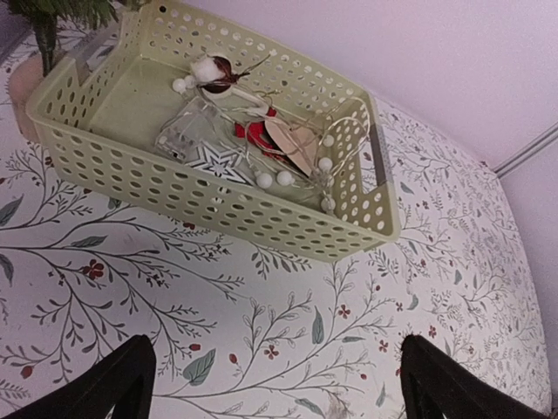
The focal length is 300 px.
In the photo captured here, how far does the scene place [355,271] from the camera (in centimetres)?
30.2

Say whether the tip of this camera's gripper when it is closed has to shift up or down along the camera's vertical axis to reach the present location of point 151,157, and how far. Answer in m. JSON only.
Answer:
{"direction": "up", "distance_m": 0.081}

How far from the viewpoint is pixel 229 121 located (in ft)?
1.04

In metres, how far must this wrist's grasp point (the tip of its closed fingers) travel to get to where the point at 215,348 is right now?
0.13

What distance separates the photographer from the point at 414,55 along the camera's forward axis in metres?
0.47

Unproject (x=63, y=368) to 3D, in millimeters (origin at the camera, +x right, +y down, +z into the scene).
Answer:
(-146, 112, 146)

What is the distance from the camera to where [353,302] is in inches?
11.10

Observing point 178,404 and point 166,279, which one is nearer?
point 178,404

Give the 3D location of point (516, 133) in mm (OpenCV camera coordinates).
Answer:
(676, -201, 632)

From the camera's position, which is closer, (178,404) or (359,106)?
(178,404)

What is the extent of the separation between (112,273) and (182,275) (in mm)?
56

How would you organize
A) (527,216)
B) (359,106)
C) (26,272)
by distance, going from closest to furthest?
1. (26,272)
2. (359,106)
3. (527,216)

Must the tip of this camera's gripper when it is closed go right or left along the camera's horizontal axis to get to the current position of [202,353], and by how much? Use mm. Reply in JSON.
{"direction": "left", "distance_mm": 55}

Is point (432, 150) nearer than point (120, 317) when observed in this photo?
No

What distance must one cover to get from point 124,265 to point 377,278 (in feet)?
0.84

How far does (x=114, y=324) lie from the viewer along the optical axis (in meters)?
0.18

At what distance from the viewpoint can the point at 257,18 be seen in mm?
420

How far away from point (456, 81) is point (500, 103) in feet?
0.54

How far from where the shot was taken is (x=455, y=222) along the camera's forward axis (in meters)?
0.46

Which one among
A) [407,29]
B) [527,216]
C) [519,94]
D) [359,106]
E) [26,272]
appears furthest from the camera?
[527,216]

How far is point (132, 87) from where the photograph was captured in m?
0.28

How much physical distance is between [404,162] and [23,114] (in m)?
0.51

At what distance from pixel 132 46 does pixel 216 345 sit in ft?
1.01

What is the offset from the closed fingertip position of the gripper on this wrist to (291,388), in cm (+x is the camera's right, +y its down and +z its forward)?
(1.2, 9.8, 12.0)

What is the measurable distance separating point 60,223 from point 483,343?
1.828 ft

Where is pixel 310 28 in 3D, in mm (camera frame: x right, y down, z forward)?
(58, -297, 437)

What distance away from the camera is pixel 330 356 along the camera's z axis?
242 millimetres
